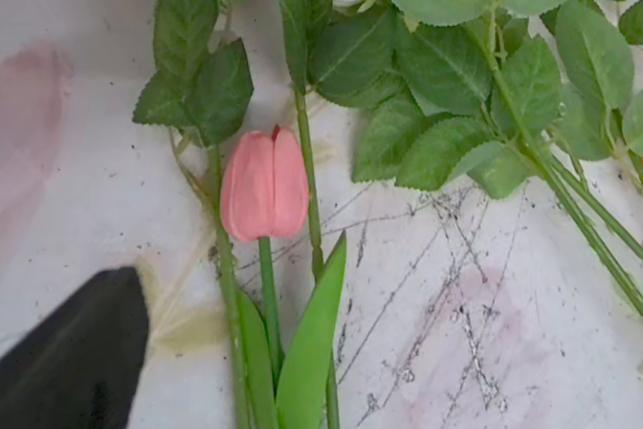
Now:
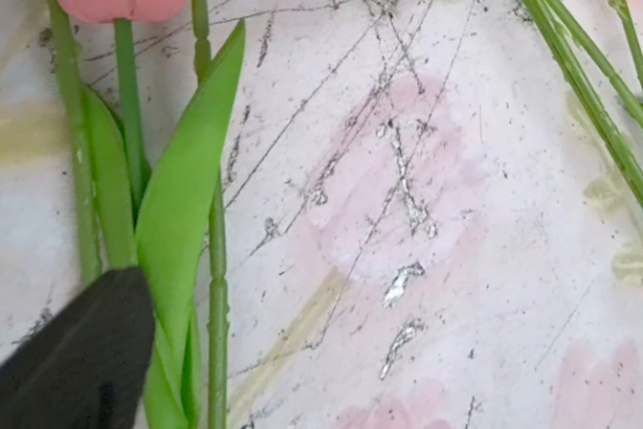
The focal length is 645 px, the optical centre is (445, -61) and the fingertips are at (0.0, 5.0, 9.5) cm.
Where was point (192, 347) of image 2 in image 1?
out of view
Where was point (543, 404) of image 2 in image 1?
out of view
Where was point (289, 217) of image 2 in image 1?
[385, 392]
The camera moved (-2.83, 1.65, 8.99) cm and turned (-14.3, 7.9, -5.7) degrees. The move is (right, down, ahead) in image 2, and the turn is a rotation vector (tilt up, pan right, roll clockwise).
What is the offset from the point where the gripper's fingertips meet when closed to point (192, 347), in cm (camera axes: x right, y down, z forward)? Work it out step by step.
Same point in image 1: out of view, so can't triangulate
Depth ~ 19.0 cm
Right of the camera ~ -7.4 cm
Down from the camera ~ 11.3 cm
From the fingertips = (right, down, depth) - fingertips = (-7.4, 11.3, 19.0) - (0.0, 5.0, 9.5) = (-7.4, 6.3, 9.5) cm
Would closing now pinch that exact spot? no
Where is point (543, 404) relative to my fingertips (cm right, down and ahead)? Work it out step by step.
Same point in image 1: out of view, so can't triangulate
Depth ~ 25.2 cm
Right of the camera ~ 3.9 cm
Down from the camera ~ 17.0 cm
From the fingertips = (right, down, depth) - fingertips = (3.9, 17.0, 25.2) - (0.0, 5.0, 9.5) = (3.9, 12.0, 15.7) cm
Would closing now pinch that exact spot? no
